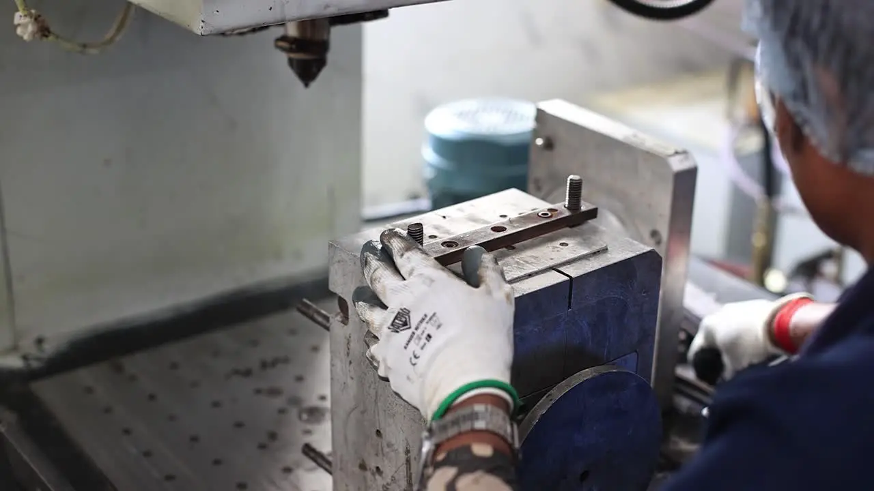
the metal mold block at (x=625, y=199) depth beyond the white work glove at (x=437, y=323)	0.38 metres
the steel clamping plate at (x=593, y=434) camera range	1.38 metres
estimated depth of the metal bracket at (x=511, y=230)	1.41 metres
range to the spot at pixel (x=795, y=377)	1.13 metres
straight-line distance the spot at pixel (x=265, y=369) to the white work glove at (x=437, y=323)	0.57 metres
